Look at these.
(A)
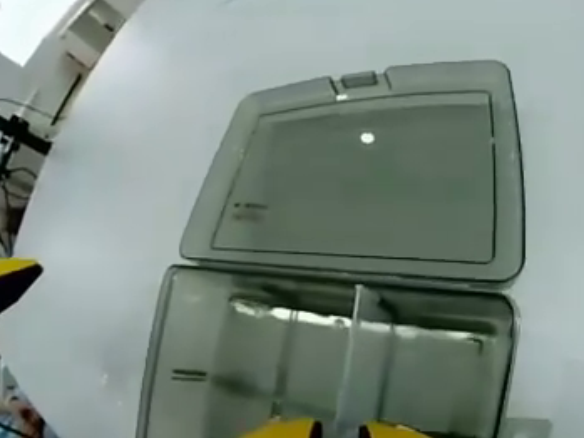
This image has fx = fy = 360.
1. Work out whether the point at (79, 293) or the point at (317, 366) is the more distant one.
The point at (79, 293).
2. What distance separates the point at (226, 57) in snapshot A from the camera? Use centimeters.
The point at (226, 57) in snapshot A sits about 33.4 centimeters away.
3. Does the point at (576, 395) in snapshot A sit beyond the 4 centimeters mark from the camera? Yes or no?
Yes.
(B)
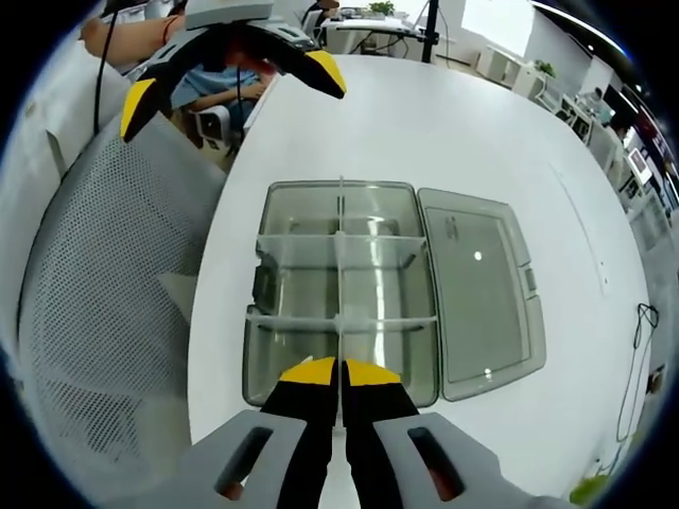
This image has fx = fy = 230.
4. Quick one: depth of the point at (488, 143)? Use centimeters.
27.2 centimeters.
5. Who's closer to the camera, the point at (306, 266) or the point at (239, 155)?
The point at (306, 266) is the nearer one.
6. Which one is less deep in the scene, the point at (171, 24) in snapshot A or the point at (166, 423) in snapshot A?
The point at (166, 423) in snapshot A, I think.
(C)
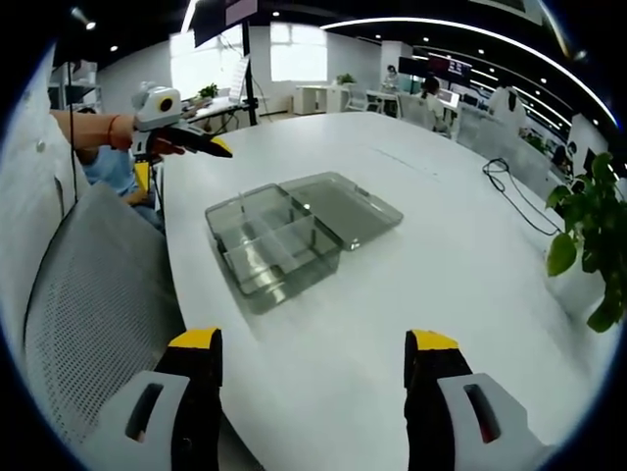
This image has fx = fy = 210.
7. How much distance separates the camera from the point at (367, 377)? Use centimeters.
The point at (367, 377) sits about 15.5 centimeters away.
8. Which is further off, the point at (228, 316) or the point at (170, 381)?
The point at (228, 316) is farther.
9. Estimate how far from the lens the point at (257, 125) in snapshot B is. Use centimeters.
Approximately 28.3 centimeters.
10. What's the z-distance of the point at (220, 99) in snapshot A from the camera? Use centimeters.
It's 30.0 centimeters away.
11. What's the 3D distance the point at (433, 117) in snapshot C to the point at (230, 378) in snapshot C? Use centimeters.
Somewhere around 227.3 centimeters.
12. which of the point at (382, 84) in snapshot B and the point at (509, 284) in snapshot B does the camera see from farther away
The point at (382, 84) in snapshot B.
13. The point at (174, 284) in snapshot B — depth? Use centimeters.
Around 17.8 centimeters.
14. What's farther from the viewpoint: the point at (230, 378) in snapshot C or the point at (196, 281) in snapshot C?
I'd go with the point at (196, 281) in snapshot C.
